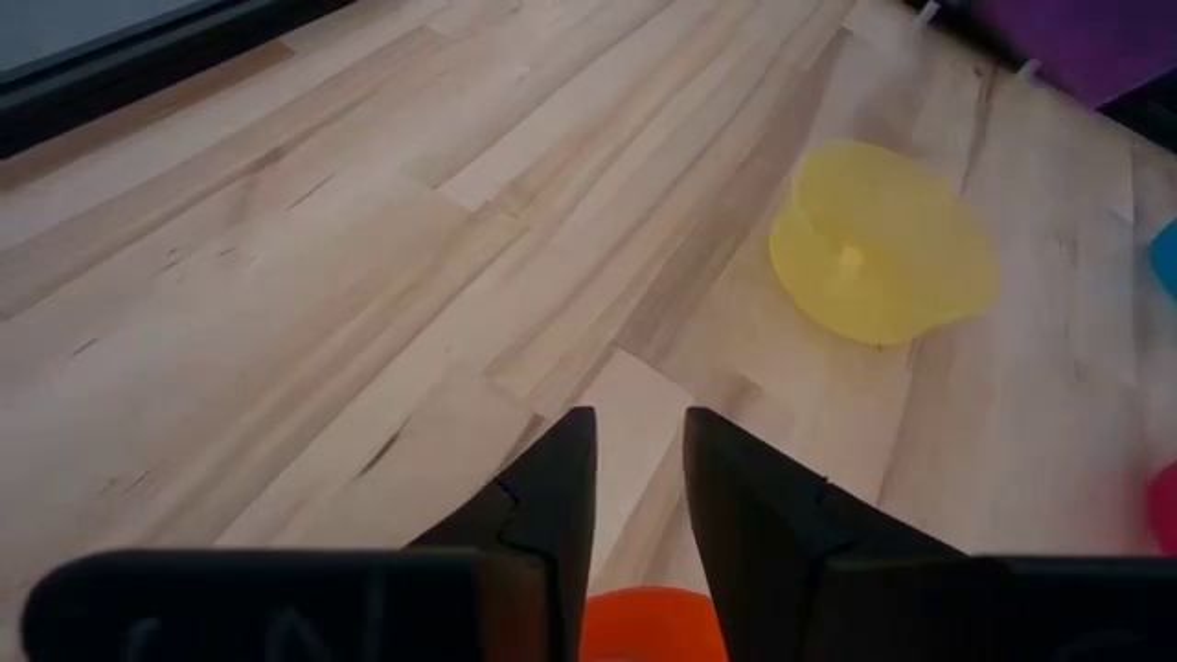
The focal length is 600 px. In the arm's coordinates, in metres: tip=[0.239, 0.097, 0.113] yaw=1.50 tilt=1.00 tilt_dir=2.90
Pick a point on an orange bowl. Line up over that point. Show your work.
Orange bowl: at (651, 624)
Spot straight below the gripper: (534, 596)
Offset right in the image ≈ 0.042 m
Offset up in the image ≈ -0.008 m
Image right, in the arm's axes = (cos(yaw), sin(yaw)) = (cos(1.50), sin(1.50)) = (0.071, 0.997)
Image up, in the arm's axes = (-sin(yaw), cos(yaw)) = (-0.997, 0.071)
Move = offset right × image right + offset up × image up = 0.042 × (0.071, 0.997) + (-0.008) × (-0.997, 0.071) = (0.011, 0.041) m
Goal = tip + move = (0.239, 0.097) + (0.011, 0.041) = (0.250, 0.138) m
Distance to move = √(0.011² + 0.041²) = 0.042 m
Lined up before moving (within 0.02 m)? 0.042 ≥ 0.02, so no
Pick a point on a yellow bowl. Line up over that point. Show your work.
Yellow bowl: at (872, 291)
Spot straight below the gripper: (534, 596)
Offset right in the image ≈ 0.149 m
Offset up in the image ≈ 0.136 m
Image right, in the arm's axes = (cos(yaw), sin(yaw)) = (cos(1.50), sin(1.50)) = (0.071, 0.997)
Image up, in the arm's axes = (-sin(yaw), cos(yaw)) = (-0.997, 0.071)
Move = offset right × image right + offset up × image up = 0.149 × (0.071, 0.997) + 0.136 × (-0.997, 0.071) = (-0.125, 0.158) m
Goal = tip + move = (0.239, 0.097) + (-0.125, 0.158) = (0.114, 0.255) m
Distance to move = √((-0.125)² + 0.158²) = 0.201 m
Lined up before moving (within 0.02 m)? 0.201 ≥ 0.02, so no
